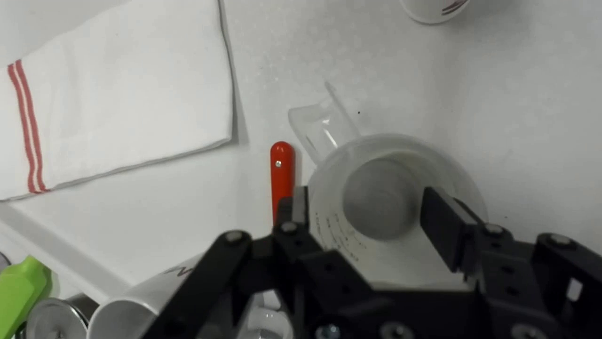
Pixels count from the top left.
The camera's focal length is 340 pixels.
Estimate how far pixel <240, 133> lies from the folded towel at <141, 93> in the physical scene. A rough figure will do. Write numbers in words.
Eleven centimetres.

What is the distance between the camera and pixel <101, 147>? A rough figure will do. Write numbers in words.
Thirty-three centimetres.

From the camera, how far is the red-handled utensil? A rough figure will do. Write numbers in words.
Twenty-six centimetres.

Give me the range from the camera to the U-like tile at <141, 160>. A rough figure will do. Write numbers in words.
Not found.

